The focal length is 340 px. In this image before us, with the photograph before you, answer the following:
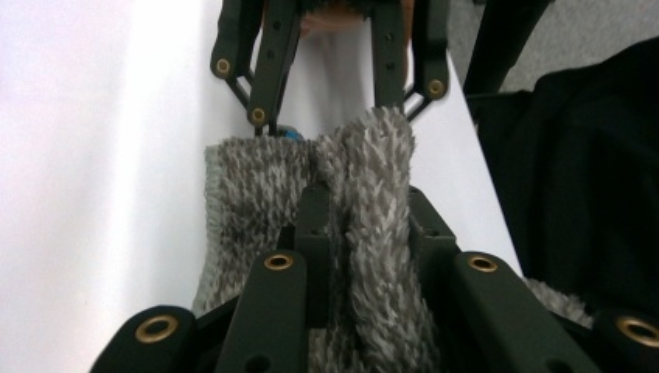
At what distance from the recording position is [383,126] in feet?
0.278

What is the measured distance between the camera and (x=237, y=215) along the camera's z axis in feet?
0.322

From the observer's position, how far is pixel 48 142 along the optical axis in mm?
197

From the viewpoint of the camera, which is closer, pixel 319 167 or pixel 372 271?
pixel 372 271

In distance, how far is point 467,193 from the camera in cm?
19.5

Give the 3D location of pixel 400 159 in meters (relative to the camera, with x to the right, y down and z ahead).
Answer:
(0.017, -0.007, 0.082)

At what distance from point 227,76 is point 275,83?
1.9cm

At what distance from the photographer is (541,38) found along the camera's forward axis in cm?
109.8

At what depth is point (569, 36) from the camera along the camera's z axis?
3.615ft

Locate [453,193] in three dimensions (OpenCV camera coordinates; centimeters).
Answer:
(7.1, 0.4, 19.4)

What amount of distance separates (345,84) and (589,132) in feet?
0.699

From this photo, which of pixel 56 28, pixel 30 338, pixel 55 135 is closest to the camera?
pixel 30 338

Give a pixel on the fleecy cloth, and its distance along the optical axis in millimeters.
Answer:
(373, 226), 77 millimeters

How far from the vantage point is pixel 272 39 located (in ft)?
0.420

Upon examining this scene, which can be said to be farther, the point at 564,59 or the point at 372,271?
the point at 564,59

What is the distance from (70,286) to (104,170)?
0.065 metres

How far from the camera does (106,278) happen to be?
173mm

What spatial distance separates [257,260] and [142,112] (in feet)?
0.589
